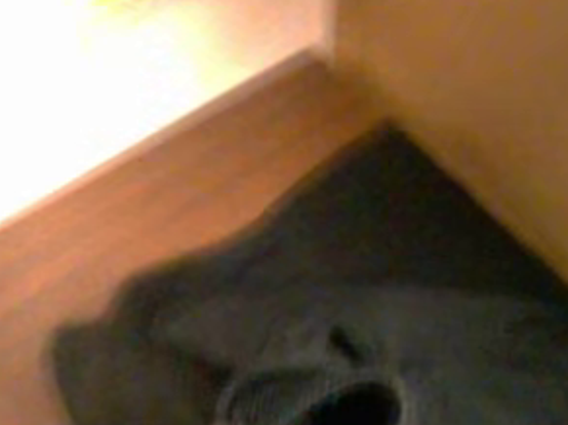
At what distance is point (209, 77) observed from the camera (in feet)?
2.015

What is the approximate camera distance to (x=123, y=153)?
61.7cm

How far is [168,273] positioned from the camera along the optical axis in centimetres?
54.6

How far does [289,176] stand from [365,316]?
0.516 ft

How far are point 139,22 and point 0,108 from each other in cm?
13.1

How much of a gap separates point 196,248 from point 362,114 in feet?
0.714

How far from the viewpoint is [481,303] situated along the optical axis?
0.515m

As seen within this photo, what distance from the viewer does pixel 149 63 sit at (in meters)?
0.558

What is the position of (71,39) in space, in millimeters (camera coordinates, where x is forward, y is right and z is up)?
(493, -167, 135)

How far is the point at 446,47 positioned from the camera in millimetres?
525

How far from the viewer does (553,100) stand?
0.458 metres

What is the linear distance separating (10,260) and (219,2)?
29.7cm

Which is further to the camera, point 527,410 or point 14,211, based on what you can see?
point 14,211

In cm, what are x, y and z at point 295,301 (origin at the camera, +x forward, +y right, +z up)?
(51.4, 0.9, -7.2)

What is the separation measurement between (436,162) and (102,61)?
0.313 meters

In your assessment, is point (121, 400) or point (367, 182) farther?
point (367, 182)

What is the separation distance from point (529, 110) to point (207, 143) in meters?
0.297

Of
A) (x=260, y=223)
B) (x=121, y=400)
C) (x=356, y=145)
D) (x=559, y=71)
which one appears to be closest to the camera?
(x=559, y=71)

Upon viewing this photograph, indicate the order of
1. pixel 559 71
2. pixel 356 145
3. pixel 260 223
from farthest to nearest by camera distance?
1. pixel 356 145
2. pixel 260 223
3. pixel 559 71

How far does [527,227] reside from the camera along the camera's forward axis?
54.6 cm

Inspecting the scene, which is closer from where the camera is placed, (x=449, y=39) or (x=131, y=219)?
(x=449, y=39)

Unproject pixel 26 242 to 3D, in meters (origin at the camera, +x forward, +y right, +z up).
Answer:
(0.573, -0.238, -0.028)

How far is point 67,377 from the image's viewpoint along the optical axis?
0.498 m
